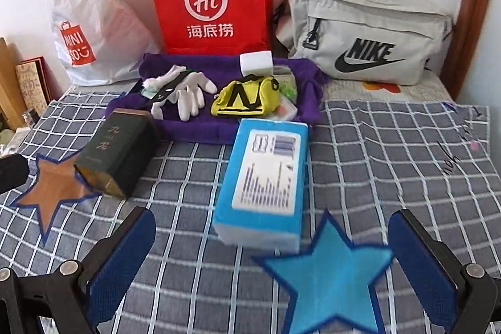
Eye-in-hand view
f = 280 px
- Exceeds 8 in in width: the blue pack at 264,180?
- Nope
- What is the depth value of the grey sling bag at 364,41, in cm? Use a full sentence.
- The depth of the grey sling bag at 364,41 is 47.7 cm.
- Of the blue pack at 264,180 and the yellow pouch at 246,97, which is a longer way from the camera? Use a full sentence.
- In this photo, of the blue pack at 264,180 and the yellow pouch at 246,97, the more distant one is the yellow pouch.
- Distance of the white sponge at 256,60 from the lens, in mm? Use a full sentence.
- In camera coordinates, the white sponge at 256,60 has a depth of 413 mm.
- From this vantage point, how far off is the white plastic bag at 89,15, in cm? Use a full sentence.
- From the viewpoint of this photo, the white plastic bag at 89,15 is 39.8 cm away.
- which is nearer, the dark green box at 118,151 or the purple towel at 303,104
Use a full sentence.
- Between the purple towel at 303,104 and the dark green box at 118,151, the nearer to the camera turns out to be the dark green box.
